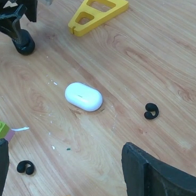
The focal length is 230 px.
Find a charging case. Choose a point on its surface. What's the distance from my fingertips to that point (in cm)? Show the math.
Where the fingertips would meet: at (65, 145), depth ≈ 14.9 cm
Charging case: at (83, 96), depth ≈ 37.7 cm
Ahead = object depth - fingertip depth = 37.7 - 14.9 = 22.8 cm
Right of the fingertips ≈ 2.2 cm
Down from the fingertips ≈ -5.3 cm
Total distance = sqrt(ahead^2 + right^2 + down^2) = sqrt(22.8^2 + 2.2^2 + (-5.3)^2) = 23.5 cm
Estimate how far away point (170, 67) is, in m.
0.404
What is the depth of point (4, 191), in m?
0.350
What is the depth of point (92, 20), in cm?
46.5
